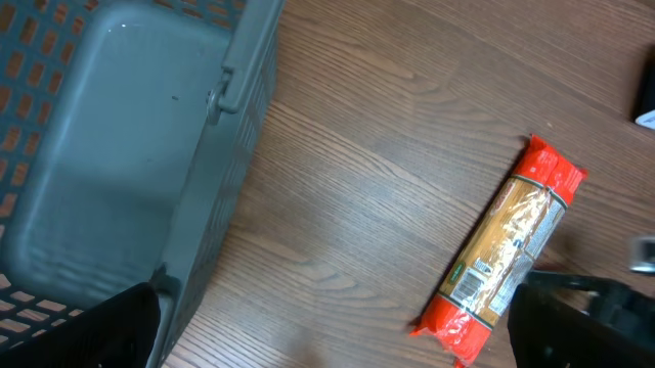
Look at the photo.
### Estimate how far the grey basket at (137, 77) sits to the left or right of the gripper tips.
left by 24.0 cm

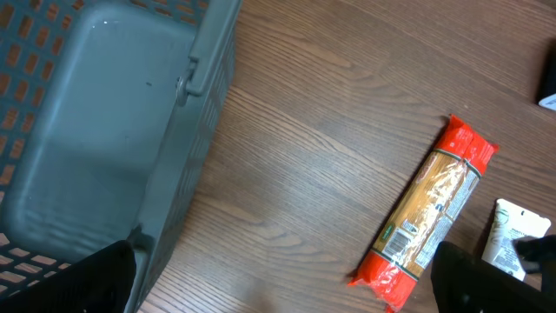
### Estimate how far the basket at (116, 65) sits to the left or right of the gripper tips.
left by 24.0 cm

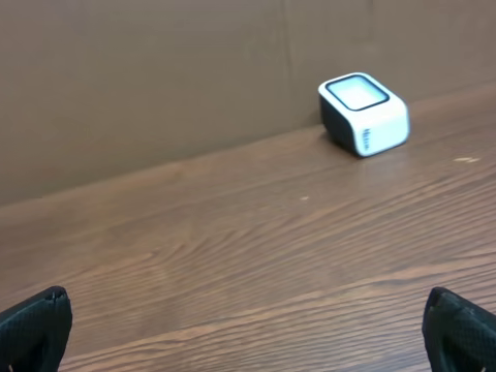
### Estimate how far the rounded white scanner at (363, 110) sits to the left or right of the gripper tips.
right by 17.1 cm

